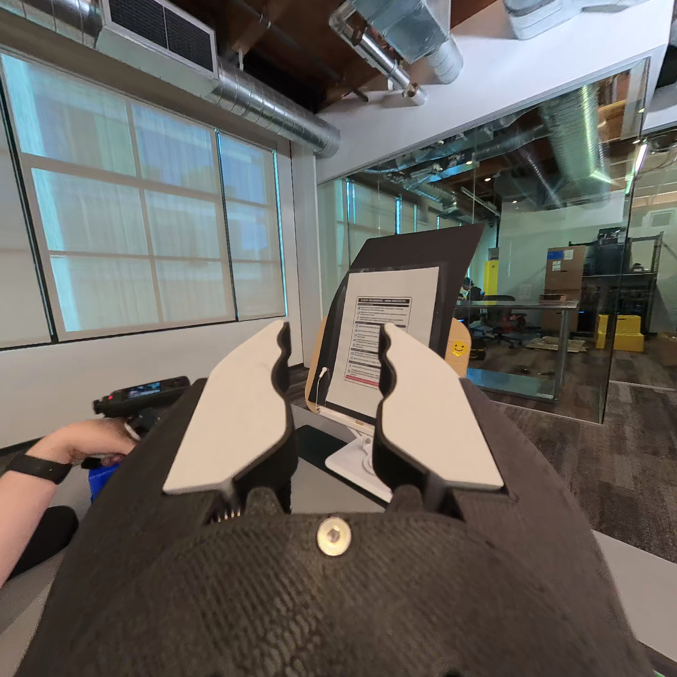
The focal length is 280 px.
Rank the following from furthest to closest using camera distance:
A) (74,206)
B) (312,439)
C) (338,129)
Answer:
(338,129)
(74,206)
(312,439)

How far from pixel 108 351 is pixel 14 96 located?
188.8 cm

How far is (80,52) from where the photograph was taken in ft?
6.933

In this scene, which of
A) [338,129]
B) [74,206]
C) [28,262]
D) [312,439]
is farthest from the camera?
[338,129]

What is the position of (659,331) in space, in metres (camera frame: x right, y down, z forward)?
(4.576, -0.093, 4.044)

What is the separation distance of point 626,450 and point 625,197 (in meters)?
4.420

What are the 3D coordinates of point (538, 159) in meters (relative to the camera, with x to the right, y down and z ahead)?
(2.936, -2.621, 4.161)

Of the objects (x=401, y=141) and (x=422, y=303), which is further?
(x=401, y=141)

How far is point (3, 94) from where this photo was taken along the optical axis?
1.955 meters

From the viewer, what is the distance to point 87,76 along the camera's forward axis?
7.310 feet

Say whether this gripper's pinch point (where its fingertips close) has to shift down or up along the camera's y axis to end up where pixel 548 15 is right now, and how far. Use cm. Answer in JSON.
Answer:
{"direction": "up", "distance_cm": 207.2}

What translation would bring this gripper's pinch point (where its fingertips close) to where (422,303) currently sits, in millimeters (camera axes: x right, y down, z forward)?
(147, -54, 350)

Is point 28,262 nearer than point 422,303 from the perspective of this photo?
No

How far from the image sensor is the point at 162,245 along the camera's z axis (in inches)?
108.00

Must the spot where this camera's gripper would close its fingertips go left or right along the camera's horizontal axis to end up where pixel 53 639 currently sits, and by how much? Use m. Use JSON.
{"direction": "left", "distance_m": 0.041}

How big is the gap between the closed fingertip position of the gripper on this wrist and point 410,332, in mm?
383

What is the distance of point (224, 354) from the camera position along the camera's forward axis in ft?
10.535

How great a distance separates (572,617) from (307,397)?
2.030 ft

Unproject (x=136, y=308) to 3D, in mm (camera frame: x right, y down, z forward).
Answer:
(-1864, -275, 2619)

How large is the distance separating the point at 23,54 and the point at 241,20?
1.556m

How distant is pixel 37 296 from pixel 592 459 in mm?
4010

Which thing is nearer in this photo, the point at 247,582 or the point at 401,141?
the point at 247,582

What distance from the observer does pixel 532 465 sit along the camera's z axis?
6.6 cm

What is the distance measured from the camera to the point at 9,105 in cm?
198.4

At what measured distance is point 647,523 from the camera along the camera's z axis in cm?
128.6

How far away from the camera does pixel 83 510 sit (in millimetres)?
529

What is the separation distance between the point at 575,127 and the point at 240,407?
4.828m
